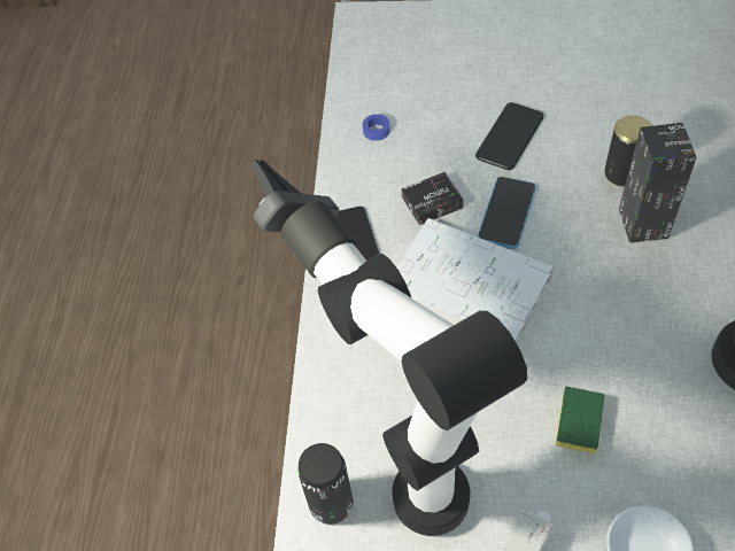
[request] Between the book located at [472, 277] and the jar located at [325, 483], which is at greater depth?
[reply] Looking at the book located at [472, 277] and the jar located at [325, 483], the one further back is the book.
[request] Camera-wise, the box located at [656, 181] or the spot at pixel [371, 294], which is closer?
[reply] Between the box located at [656, 181] and the spot at pixel [371, 294], the one more in the foreground is the spot at pixel [371, 294].
[request] distance camera the sponge located at [580, 420]
[reply] The camera is separated from the sponge located at [580, 420] by 1.37 meters.
[request] Find the depth of the spot at pixel [265, 530].
[reply] The distance from the camera to the spot at pixel [265, 530] comes out to 2.17 meters.
